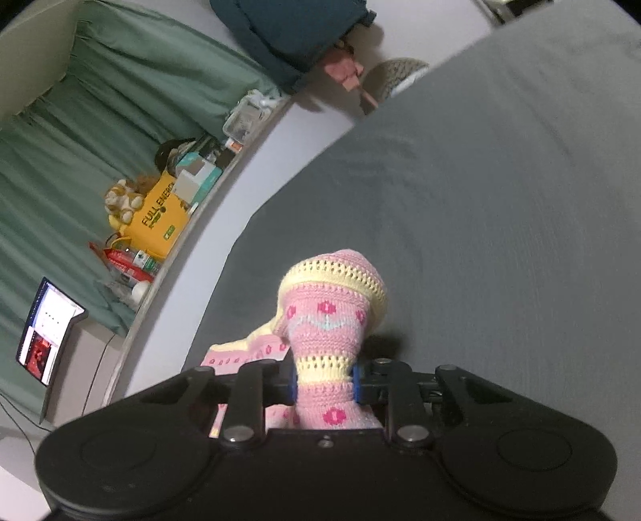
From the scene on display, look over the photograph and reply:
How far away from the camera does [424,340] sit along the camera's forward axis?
0.578 feet

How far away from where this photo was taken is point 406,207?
26.4 cm

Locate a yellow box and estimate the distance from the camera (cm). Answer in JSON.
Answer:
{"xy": [160, 217], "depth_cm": 100.6}

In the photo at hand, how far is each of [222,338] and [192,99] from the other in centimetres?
119.5

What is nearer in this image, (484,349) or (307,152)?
(484,349)

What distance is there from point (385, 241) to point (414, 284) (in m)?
0.067

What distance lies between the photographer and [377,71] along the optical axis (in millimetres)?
1283

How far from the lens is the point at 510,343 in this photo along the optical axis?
0.130 metres

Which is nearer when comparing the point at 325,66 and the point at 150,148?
the point at 325,66

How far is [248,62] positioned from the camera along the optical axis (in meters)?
1.016

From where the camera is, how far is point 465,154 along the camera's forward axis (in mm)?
234

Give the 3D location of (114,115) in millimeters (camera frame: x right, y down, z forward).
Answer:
(-1149, -875, 1137)

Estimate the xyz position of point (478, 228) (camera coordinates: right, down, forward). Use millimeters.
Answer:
(104, -34, 185)

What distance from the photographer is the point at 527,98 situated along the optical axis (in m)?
0.196

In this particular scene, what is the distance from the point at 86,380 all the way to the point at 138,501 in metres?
0.720

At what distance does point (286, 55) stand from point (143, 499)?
4.381 feet

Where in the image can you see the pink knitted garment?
(321,329)

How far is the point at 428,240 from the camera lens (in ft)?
0.724

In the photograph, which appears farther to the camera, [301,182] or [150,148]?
[150,148]

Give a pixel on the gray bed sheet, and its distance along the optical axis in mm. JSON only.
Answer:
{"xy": [481, 200], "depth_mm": 195}
